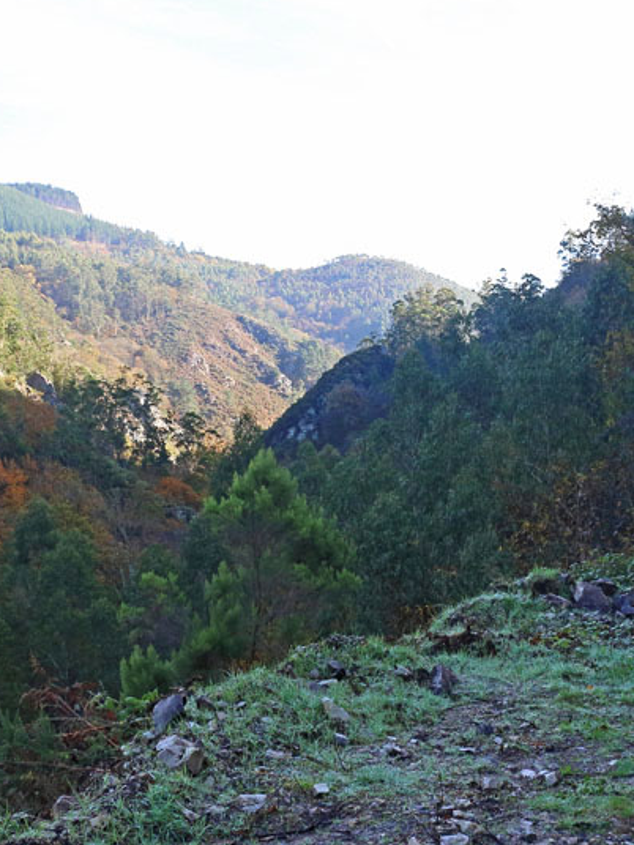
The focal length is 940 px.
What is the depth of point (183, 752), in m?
4.301
